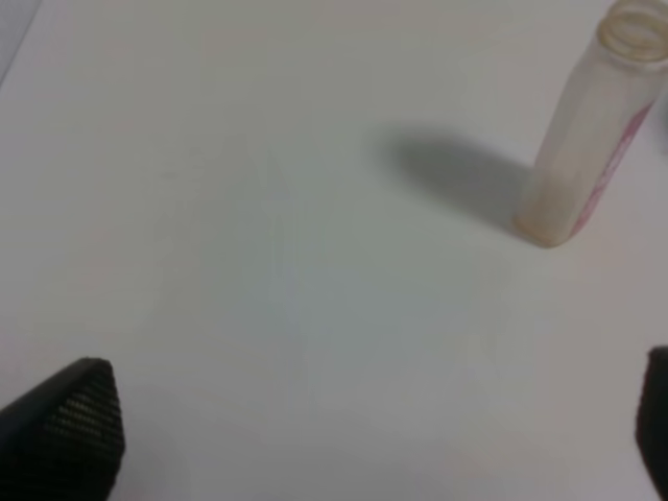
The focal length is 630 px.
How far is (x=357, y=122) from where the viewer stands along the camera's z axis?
50.0 centimetres

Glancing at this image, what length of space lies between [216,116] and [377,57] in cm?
15.1

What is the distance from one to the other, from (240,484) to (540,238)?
248 mm

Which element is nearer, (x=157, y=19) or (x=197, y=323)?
(x=197, y=323)

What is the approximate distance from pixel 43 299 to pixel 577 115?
33.4 centimetres

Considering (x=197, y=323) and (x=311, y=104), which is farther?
(x=311, y=104)

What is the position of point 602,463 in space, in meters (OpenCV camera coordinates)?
(0.142, 0.114, 0.337)

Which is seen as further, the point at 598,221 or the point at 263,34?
the point at 263,34

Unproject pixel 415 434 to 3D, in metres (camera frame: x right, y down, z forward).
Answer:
(0.045, 0.101, 0.344)

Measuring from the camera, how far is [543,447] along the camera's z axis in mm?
342

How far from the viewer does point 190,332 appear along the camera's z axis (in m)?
0.383

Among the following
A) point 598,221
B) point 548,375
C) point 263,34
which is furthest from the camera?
point 263,34

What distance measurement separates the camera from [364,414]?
35.1 cm

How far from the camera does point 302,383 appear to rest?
36.3 cm

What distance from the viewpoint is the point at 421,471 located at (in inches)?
13.07

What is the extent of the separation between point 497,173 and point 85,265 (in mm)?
295

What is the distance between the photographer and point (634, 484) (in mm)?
330

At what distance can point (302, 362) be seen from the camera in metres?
0.371

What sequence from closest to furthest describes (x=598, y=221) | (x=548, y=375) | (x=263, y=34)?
(x=548, y=375)
(x=598, y=221)
(x=263, y=34)

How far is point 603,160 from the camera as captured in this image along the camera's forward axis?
1.208ft

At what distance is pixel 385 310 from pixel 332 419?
7.9cm

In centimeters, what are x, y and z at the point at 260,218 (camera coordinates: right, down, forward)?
(-5.0, -2.0, 44.0)

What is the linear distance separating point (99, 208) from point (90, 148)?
0.061 meters
